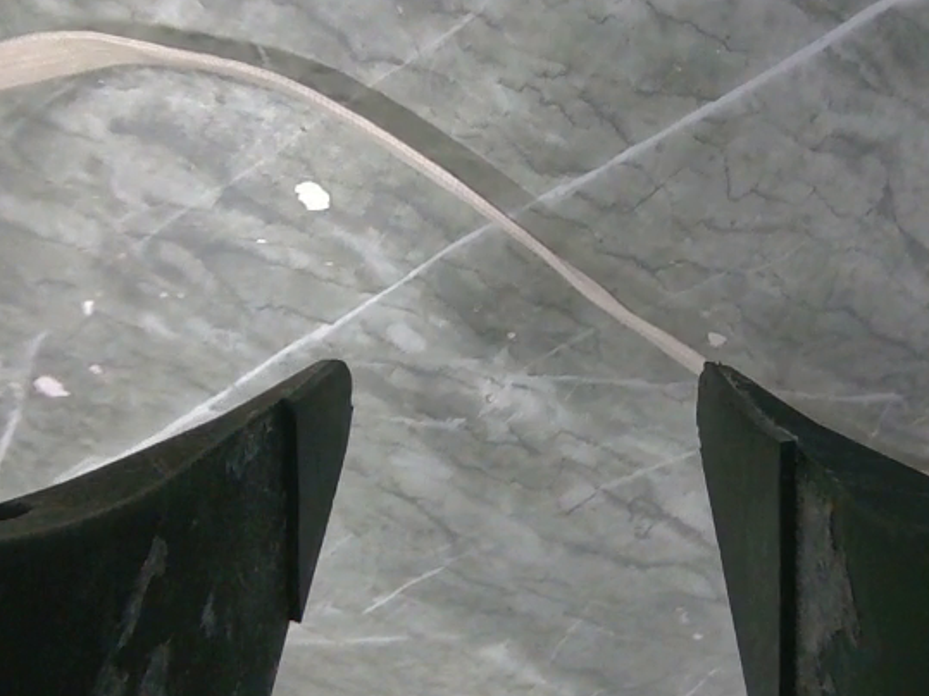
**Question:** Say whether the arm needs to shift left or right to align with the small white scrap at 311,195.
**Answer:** Left

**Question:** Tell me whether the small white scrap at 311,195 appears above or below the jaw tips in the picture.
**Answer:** Above

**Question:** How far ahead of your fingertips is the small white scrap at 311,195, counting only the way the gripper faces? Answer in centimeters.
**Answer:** Roughly 4 centimeters

